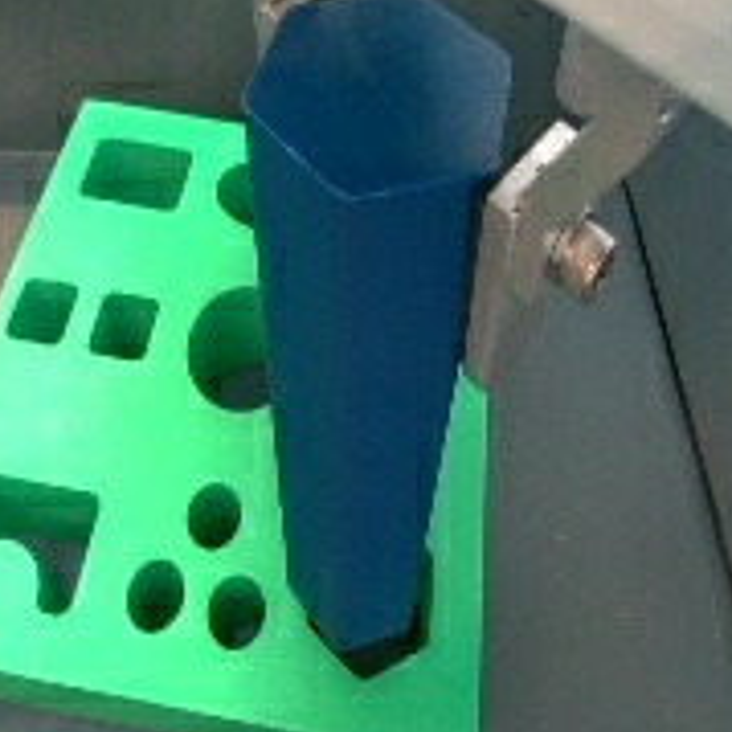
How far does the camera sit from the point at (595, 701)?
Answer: approximately 28.4 cm
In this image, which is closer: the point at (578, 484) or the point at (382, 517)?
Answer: the point at (382, 517)
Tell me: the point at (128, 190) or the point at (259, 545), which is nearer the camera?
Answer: the point at (259, 545)
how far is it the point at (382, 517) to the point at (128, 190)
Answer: approximately 26.2 cm
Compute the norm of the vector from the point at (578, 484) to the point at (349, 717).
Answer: approximately 16.1 cm
